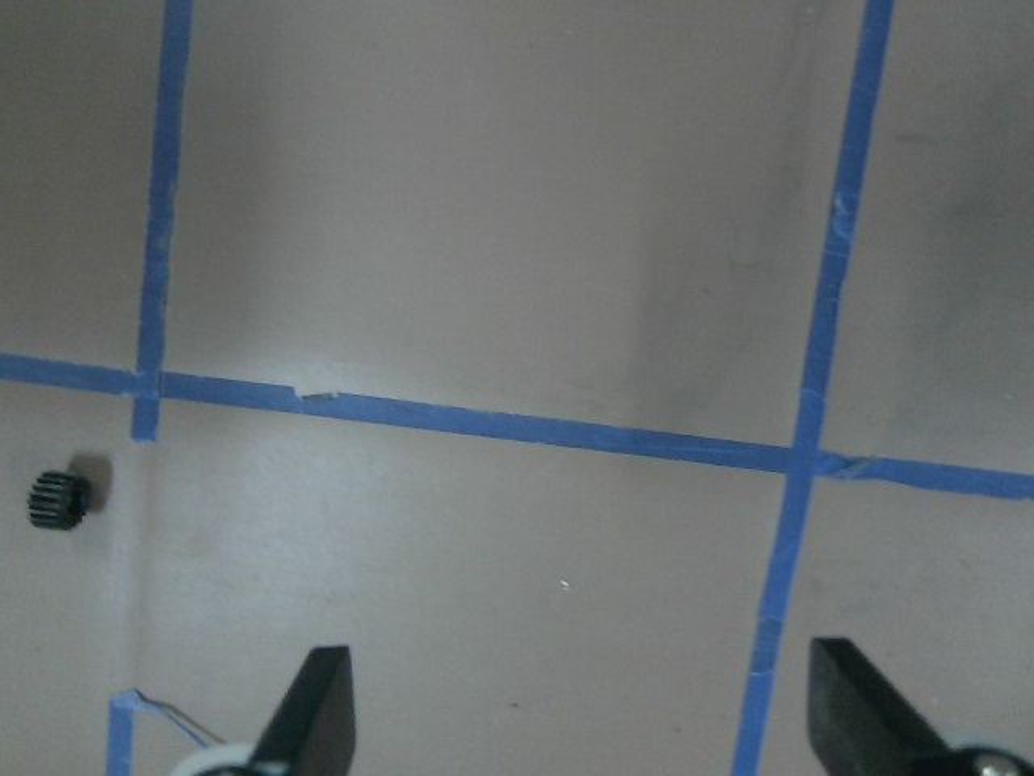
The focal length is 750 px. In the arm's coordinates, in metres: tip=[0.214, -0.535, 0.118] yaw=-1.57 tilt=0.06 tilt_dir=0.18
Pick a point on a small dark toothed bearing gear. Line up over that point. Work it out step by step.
Small dark toothed bearing gear: pixel (58, 500)
Where the gripper would land: (556, 521)
Offset right in the picture ~ -0.183 m
Offset up in the picture ~ 0.015 m
Picture right, in the arm's axes = (cos(yaw), sin(yaw)) = (cos(-1.57), sin(-1.57)) = (0.001, -1.000)
Picture up, in the arm's axes = (-sin(yaw), cos(yaw)) = (1.000, 0.001)
Move = offset right * picture right + offset up * picture up = -0.183 * (0.001, -1.000) + 0.015 * (1.000, 0.001) = (0.015, 0.183) m
Goal = tip + move = (0.214, -0.535) + (0.015, 0.183) = (0.229, -0.352) m
Distance to move = sqrt(0.015**2 + 0.183**2) = 0.184 m
Lined up to begin with (within 0.02 m)? 0.184 >= 0.02, so no
